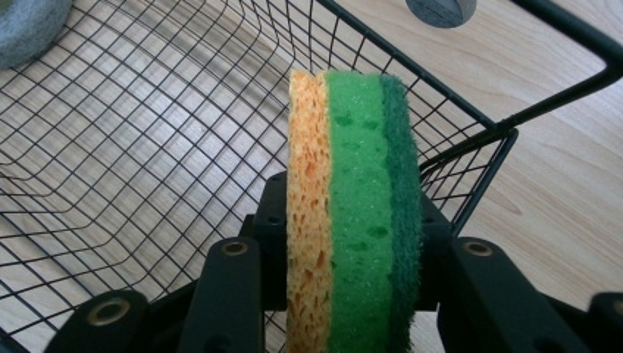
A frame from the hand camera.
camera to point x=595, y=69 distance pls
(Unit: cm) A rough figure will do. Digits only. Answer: 21
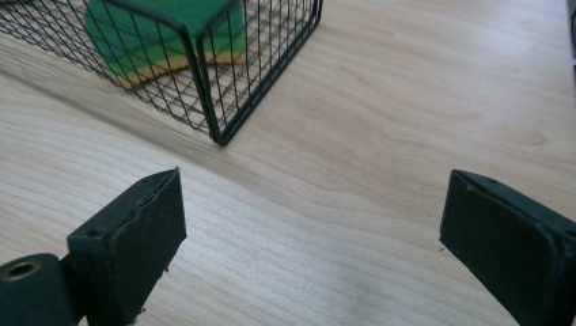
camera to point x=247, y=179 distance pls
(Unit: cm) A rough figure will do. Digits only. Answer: 16
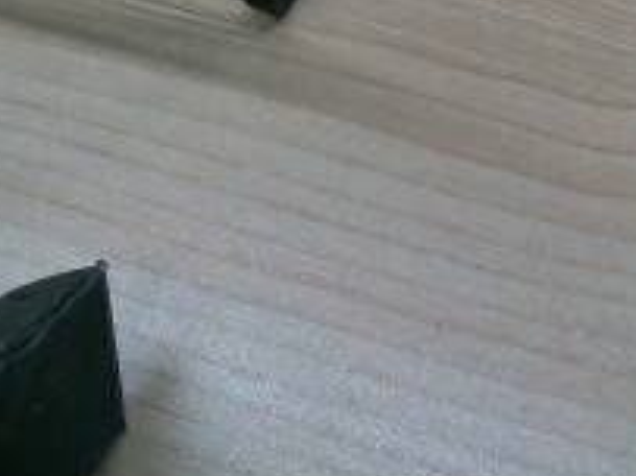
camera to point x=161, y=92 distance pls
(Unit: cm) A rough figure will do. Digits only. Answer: 13
